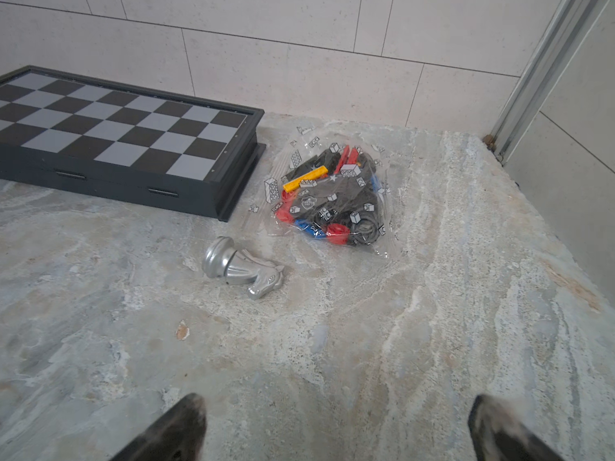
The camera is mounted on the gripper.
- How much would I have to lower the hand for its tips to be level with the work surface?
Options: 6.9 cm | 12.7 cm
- 6.9 cm
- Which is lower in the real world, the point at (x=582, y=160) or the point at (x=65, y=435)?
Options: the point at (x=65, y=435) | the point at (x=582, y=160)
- the point at (x=65, y=435)
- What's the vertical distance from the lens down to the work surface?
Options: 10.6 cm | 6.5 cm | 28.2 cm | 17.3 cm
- 17.3 cm
